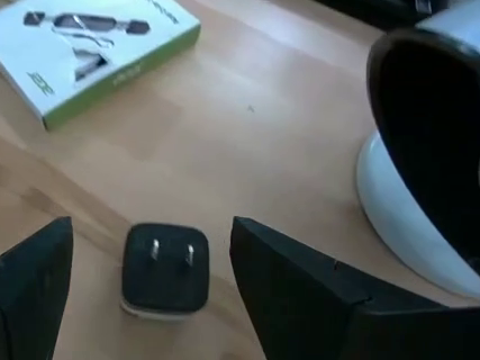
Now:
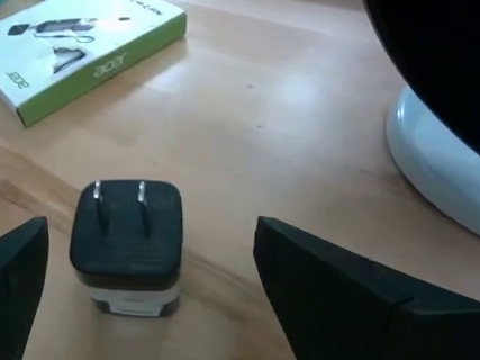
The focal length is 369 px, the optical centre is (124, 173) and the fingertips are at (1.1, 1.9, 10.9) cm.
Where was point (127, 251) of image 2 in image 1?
[166, 290]
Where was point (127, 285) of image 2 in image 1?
[162, 311]
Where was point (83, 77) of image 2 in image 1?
[104, 86]
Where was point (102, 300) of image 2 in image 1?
[134, 313]
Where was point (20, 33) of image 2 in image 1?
[37, 24]
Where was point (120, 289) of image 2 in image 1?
[155, 311]
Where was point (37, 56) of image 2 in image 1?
[57, 57]
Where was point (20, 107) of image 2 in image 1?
[46, 116]
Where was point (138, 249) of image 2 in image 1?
[175, 288]
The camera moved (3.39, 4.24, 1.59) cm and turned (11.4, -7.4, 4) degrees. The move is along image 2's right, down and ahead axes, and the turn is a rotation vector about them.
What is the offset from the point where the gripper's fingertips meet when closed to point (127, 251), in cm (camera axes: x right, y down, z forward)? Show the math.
Same point in image 1: (166, 290)
Lens distortion: small
With the camera's turn undone = (166, 290) rotated by (-11.4, 7.4, -4) degrees = (233, 376)
Disparity in y = 376 - 251 = 125 px
Pixels from centre = 376 - 173 = 203 px
Depth = (focal length * move down - pixels from centre * move ahead) / disparity = (369 * 4.24 - 203 * 1.59) / 125 = (1564.56 - 322.77) / 125 = 1241.79 / 125 = 9.9 cm
Right of the camera = (x - centre x) * depth / focal length = (127 - 124) * 9.9 / 369 = 0.1 cm
Down from the camera = (y - centre y) * depth / focal length = (251 - 173) * 9.9 / 369 = 2.1 cm
Offset = (right, down, depth) - fingertips = (0.1, 2.1, 9.9) - (1.1, 1.9, 10.9) = (-1.0, 0.2, -1.0) cm
Is that point where the fingertips would close? yes
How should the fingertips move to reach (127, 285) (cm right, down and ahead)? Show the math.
Same point in image 1: (162, 311)
Lens distortion: small
With the camera's turn undone = (162, 311) rotated by (-11.4, 7.4, -4) degrees = (232, 402)
Disparity in y = 402 - 285 = 117 px
Pixels from centre = 402 - 173 = 229 px
Depth = (focal length * move down - pixels from centre * move ahead) / disparity = (369 * 4.24 - 229 * 1.59) / 117 = (1564.56 - 364.11) / 117 = 1200.45 / 117 = 10.3 cm
Right of the camera = (x - centre x) * depth / focal length = (127 - 124) * 10.3 / 369 = 0.1 cm
Down from the camera = (y - centre y) * depth / focal length = (285 - 173) * 10.3 / 369 = 3.1 cm
Offset = (right, down, depth) - fingertips = (0.1, 3.1, 10.3) - (1.1, 1.9, 10.9) = (-1.0, 1.2, -0.6) cm
Is that point where the fingertips would close? yes
